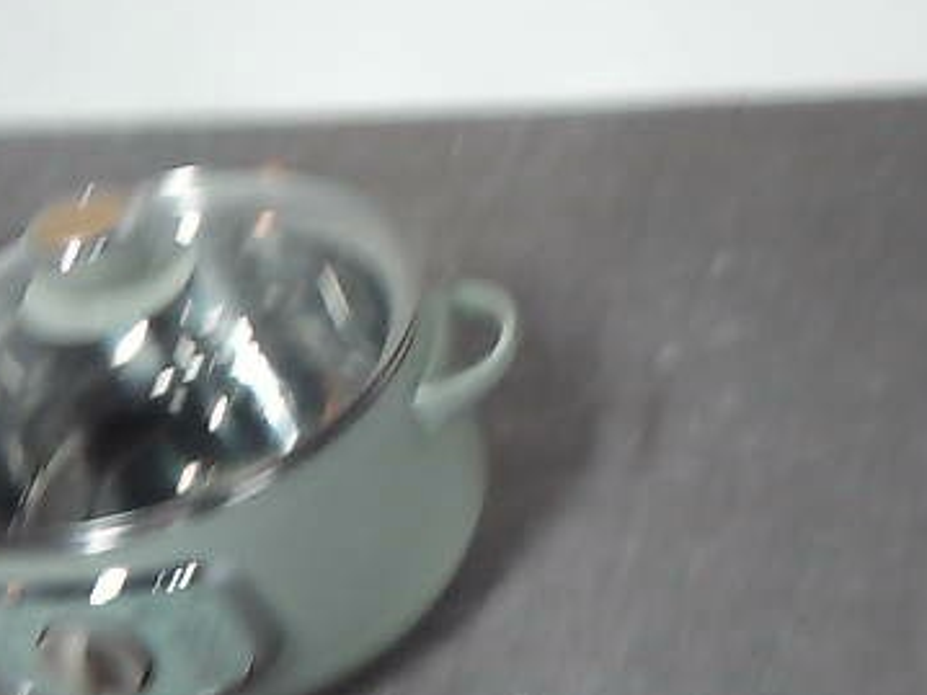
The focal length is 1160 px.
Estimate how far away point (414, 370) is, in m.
0.451
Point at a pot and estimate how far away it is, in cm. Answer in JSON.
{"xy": [194, 515], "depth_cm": 40.4}
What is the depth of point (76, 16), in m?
0.887
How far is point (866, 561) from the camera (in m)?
0.501
